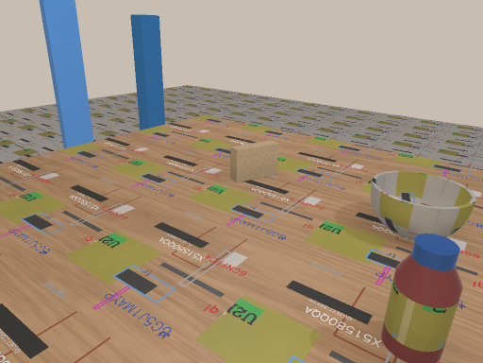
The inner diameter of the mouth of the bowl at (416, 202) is 11.0 cm.
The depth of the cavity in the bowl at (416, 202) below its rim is 5.1 cm.
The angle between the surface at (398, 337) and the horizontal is 89 deg.
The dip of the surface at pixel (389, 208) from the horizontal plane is 83 deg.
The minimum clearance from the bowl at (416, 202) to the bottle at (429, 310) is 12.9 cm.
